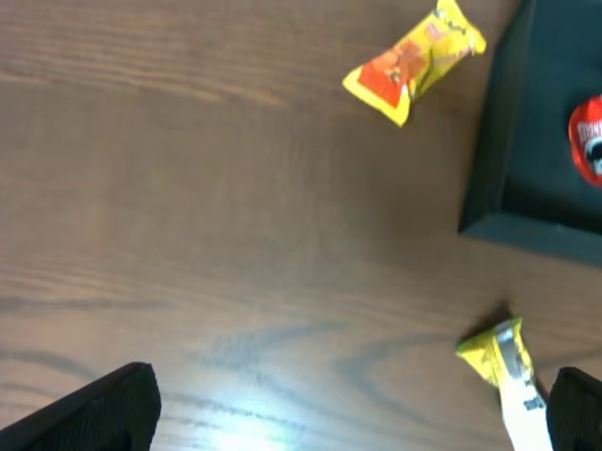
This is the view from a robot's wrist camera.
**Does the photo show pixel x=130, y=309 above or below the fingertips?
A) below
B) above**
B)

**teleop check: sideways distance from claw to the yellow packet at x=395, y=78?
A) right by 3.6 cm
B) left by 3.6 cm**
A)

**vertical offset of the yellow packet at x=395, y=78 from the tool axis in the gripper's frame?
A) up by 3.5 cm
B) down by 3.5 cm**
A)

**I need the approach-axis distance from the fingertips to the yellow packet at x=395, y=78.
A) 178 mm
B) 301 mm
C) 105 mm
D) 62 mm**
B)

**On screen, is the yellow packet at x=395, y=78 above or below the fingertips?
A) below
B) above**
B)

